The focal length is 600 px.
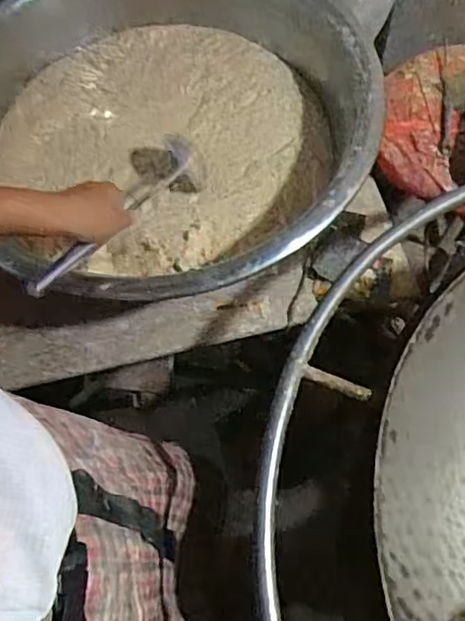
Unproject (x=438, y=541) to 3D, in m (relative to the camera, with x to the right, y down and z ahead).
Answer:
(0.174, 0.193, 0.514)

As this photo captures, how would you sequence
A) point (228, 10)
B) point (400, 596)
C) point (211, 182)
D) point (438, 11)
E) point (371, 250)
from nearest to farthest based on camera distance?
point (400, 596)
point (371, 250)
point (211, 182)
point (228, 10)
point (438, 11)

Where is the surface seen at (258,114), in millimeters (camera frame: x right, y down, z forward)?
(40, -300, 893)

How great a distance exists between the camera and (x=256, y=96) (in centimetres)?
89.6

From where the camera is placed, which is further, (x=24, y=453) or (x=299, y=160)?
(x=299, y=160)

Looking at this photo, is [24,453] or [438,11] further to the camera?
[438,11]

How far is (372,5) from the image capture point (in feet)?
2.864

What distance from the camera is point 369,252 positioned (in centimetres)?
65.3

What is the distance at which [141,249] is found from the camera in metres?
0.792

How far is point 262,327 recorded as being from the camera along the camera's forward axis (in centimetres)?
82.6

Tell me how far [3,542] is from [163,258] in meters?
0.525

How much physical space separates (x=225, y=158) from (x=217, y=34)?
24.0cm

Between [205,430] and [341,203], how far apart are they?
0.808m

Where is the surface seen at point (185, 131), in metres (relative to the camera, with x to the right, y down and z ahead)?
(-0.070, -0.266, 0.873)

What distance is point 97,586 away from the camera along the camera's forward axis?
0.433 meters

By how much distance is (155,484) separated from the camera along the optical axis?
64.5 cm

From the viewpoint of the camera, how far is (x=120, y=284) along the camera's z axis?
672 mm

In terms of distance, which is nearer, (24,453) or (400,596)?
(24,453)

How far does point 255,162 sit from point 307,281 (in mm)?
187

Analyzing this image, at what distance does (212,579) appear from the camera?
1245 mm

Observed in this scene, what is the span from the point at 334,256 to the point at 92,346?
0.360 m

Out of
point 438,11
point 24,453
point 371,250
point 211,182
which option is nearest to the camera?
point 24,453

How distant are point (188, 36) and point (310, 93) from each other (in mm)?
221
